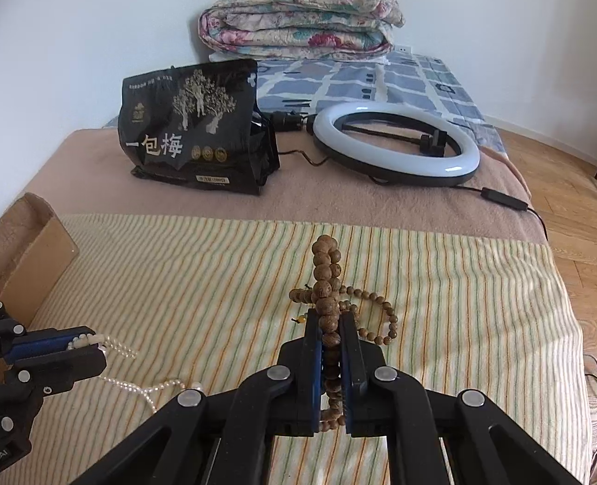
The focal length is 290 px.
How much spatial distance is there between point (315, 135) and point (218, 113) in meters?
0.14

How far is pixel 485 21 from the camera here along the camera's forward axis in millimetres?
835

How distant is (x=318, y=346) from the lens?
9.5cm

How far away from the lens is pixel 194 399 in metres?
0.07

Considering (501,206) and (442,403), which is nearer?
(442,403)

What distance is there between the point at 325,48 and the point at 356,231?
882mm

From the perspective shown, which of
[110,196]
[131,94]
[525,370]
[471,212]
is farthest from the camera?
[110,196]

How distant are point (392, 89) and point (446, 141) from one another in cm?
33.7

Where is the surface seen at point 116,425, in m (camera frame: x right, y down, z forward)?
(-0.145, 0.140, 0.154)

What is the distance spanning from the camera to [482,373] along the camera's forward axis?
166mm

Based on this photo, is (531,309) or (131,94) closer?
(531,309)

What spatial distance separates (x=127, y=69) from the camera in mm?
651

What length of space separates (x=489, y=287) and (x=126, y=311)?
1.085 feet

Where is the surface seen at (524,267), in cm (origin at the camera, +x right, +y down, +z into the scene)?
(22.8, 2.6, 22.3)

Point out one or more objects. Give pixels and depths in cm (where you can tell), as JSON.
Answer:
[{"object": "wooden bead strand", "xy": [328, 272]}, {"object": "striped cloth", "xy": [230, 272], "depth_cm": 24.7}, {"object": "pearl necklace", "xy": [127, 349]}, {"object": "pink blanket", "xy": [370, 204], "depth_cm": 30.4}]

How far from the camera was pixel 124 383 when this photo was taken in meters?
0.18

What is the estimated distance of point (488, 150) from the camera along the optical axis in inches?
15.27

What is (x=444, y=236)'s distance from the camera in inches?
10.23
